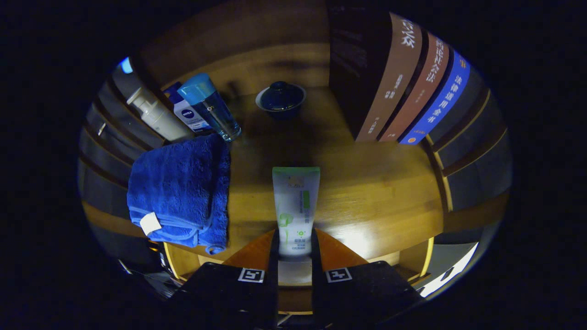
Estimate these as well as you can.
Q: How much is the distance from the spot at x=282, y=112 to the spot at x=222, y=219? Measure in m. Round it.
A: Approximately 0.18 m.
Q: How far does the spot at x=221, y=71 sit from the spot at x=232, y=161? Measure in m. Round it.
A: Approximately 0.21 m.
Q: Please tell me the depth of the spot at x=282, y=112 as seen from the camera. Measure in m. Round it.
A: Approximately 0.20 m.
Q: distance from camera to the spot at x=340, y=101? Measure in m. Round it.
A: Approximately 0.22 m.
